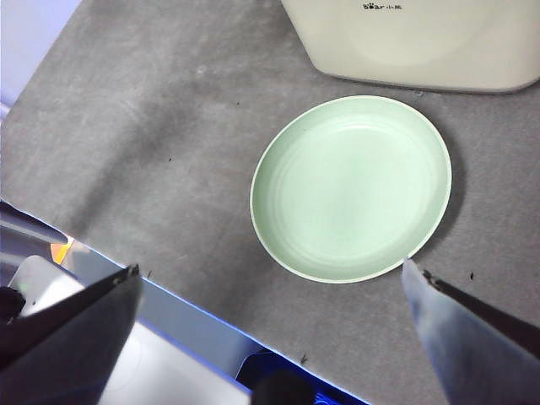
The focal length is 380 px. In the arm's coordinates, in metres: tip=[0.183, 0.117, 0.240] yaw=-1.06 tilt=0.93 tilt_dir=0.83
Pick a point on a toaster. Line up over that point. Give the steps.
Toaster: pixel (422, 42)
Spot straight below the gripper: (379, 352)
Gap right in the image ≈ 0.078 m
Gap up in the image ≈ 0.231 m
Image right, in the arm's axes = (cos(yaw), sin(yaw)) = (cos(-1.06), sin(-1.06)) = (0.489, -0.872)
Image up, in the arm's axes = (-sin(yaw), cos(yaw)) = (0.872, 0.489)
Move = gap right × image right + gap up × image up = 0.078 × (0.489, -0.872) + 0.231 × (0.872, 0.489) = (0.240, 0.045) m
Target = tip + move = (0.183, 0.117) + (0.240, 0.045) = (0.423, 0.162) m
Length of the move = √(0.240² + 0.045²) = 0.244 m
Lined up already (within 0.02 m)? 0.244 ≥ 0.02, so no
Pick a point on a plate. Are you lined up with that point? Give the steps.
Plate: pixel (350, 187)
Spot straight below the gripper: (379, 352)
Gap right in the image ≈ -0.008 m
Gap up in the image ≈ 0.153 m
Image right, in the arm's axes = (cos(yaw), sin(yaw)) = (cos(-1.06), sin(-1.06)) = (0.489, -0.872)
Image up, in the arm's axes = (-sin(yaw), cos(yaw)) = (0.872, 0.489)
Move = gap right × image right + gap up × image up = -0.008 × (0.489, -0.872) + 0.153 × (0.872, 0.489) = (0.130, 0.082) m
Target = tip + move = (0.183, 0.117) + (0.130, 0.082) = (0.313, 0.199) m
Length of the move = √(0.130² + 0.082²) = 0.154 m
Lined up (within 0.02 m)? 0.154 ≥ 0.02, so no
